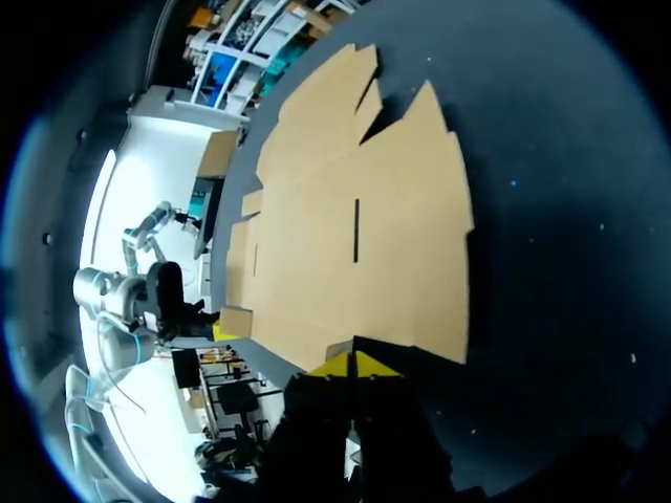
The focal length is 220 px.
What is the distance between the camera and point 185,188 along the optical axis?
2.316 m

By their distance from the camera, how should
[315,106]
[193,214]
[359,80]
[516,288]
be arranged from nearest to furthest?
[516,288] < [359,80] < [315,106] < [193,214]

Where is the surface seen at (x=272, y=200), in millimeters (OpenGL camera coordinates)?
(-103, 89, -262)

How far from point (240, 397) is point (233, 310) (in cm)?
265.9

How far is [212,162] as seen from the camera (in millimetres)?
1014

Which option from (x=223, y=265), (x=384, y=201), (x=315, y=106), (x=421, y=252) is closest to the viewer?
(x=421, y=252)

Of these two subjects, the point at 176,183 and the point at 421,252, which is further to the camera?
the point at 176,183

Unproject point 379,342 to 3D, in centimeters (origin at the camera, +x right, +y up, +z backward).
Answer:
(1.6, -4.3, -12.3)

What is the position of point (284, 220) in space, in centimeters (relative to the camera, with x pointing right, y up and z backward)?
(-7.2, 5.3, -22.6)

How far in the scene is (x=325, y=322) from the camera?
0.161 metres

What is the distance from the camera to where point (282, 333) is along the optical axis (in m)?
0.207

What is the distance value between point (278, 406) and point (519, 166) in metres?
2.465

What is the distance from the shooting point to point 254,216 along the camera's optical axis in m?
0.312

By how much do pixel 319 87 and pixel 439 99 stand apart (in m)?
0.208

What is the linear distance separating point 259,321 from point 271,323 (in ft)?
0.114

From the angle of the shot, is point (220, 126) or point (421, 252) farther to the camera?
point (220, 126)

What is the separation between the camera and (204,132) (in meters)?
2.324

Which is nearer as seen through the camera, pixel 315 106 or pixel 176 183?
pixel 315 106

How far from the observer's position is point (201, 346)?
4.695 ft

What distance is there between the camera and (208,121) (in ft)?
7.348

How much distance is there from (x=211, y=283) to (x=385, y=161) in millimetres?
678

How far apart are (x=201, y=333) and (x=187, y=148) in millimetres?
3580

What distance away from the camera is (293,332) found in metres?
0.193
